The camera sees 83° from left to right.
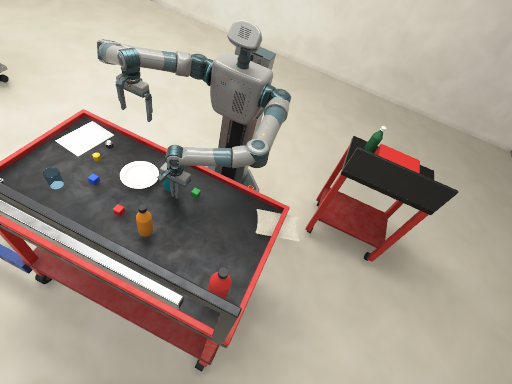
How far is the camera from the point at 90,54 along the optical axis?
341.5cm

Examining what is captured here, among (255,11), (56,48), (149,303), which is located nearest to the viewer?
(149,303)

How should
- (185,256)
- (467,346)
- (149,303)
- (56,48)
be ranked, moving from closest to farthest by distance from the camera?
1. (149,303)
2. (185,256)
3. (467,346)
4. (56,48)

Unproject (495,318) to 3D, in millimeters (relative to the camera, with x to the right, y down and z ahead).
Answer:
(1946, 1028, 2358)

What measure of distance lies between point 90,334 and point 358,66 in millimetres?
4291

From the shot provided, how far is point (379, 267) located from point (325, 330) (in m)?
0.764

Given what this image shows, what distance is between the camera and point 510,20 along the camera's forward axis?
10.433 ft

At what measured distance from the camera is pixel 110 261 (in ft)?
2.598

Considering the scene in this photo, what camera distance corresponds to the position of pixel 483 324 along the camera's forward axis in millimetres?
2301

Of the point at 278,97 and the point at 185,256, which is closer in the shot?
the point at 185,256

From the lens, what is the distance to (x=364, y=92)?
167.42 inches

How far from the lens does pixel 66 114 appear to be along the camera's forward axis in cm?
274.8

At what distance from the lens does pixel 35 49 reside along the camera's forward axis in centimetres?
325.6

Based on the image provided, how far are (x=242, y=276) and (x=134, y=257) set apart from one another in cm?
51.6

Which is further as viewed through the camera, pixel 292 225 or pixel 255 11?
pixel 255 11

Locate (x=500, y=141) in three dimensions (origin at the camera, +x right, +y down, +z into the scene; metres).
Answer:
(3.402, -0.703, 4.037)

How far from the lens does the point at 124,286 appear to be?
1072 millimetres

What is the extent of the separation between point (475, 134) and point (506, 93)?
62.8 centimetres

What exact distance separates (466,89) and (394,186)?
9.942 feet

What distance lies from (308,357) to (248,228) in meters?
1.100

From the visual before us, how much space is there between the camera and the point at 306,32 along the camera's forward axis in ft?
13.337

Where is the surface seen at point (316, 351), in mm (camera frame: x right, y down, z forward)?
(399, 1053, 1916)

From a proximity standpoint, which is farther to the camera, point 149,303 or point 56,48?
point 56,48
